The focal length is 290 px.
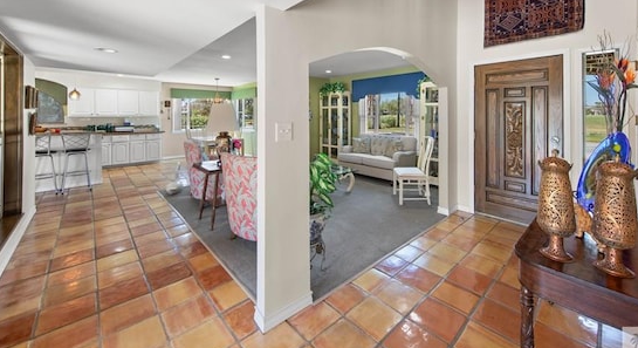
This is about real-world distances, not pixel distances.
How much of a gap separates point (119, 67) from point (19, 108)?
4.89ft

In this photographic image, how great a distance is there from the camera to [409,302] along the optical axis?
2.06 meters

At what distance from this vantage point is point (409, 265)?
2.57 meters

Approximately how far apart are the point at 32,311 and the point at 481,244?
3.66 meters

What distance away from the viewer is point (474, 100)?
366cm

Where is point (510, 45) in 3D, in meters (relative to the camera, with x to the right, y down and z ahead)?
(2.29, -1.54, 3.32)

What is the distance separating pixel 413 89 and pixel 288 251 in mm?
5200

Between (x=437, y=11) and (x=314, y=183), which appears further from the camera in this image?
(x=437, y=11)

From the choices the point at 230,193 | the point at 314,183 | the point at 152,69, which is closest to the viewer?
the point at 314,183

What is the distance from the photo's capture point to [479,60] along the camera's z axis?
357 centimetres

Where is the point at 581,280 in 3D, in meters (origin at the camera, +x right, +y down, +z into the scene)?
(0.86, 0.35, 0.93)

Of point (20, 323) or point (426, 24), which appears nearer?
point (20, 323)

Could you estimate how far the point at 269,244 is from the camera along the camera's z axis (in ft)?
6.23

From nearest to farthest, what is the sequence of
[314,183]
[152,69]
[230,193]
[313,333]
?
[313,333] → [314,183] → [230,193] → [152,69]

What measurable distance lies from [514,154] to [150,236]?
4310 mm

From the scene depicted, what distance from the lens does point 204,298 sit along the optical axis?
87.3 inches

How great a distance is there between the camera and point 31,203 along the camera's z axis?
4.01 meters

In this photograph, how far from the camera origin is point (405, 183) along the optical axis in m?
4.97

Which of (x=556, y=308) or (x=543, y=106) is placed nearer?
(x=556, y=308)

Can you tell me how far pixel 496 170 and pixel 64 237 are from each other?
5.03 m

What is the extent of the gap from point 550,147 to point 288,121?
307 cm

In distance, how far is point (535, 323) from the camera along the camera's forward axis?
1.80 m

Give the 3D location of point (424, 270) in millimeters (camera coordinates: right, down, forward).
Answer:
(905, 813, 2483)
